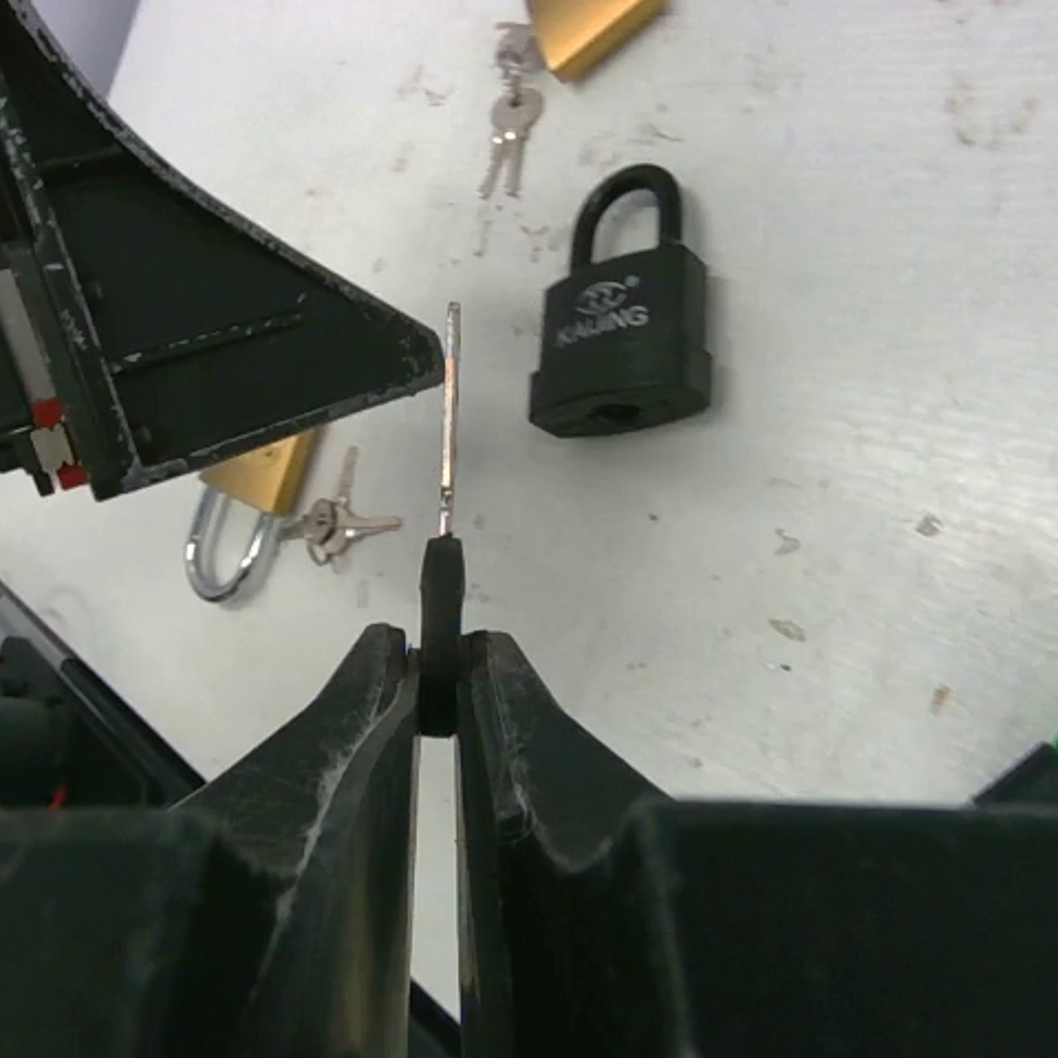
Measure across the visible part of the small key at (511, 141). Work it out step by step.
True span ≈ 3.8 cm
Edges: (505, 183), (520, 89)
Span in pixels = √((520 - 505)² + (183 - 89)²) = 95 px
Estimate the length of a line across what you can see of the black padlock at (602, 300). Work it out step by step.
True span ≈ 5.2 cm
Edges: (545, 300), (704, 300)
Span in pixels = 704 - 545 = 159 px
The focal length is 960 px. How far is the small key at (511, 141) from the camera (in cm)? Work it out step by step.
Distance = focal length × true span / span in pixels = 960 × 3.8 / 95 = 38.4 cm
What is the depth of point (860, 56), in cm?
27.9
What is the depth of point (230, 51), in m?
0.55
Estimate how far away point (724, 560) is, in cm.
27.7
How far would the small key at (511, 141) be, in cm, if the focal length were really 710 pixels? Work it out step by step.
Distance = focal length × true span / span in pixels = 710 × 3.8 / 95 = 28.4 cm
